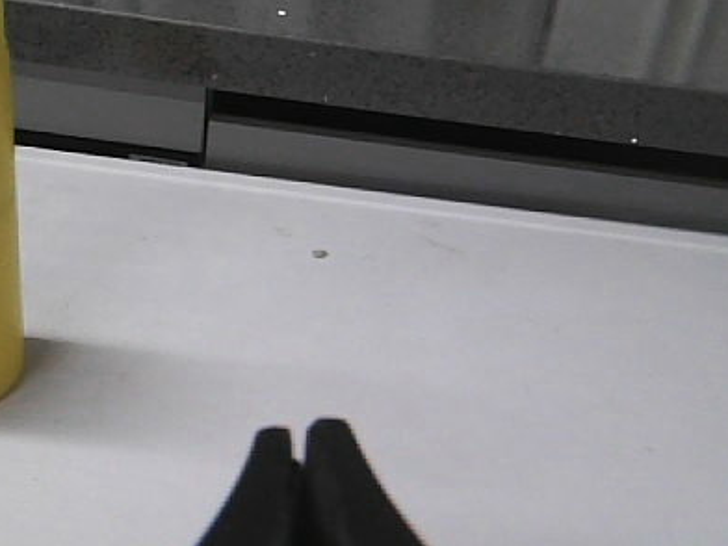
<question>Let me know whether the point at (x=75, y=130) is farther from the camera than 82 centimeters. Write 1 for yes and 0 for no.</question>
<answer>0</answer>
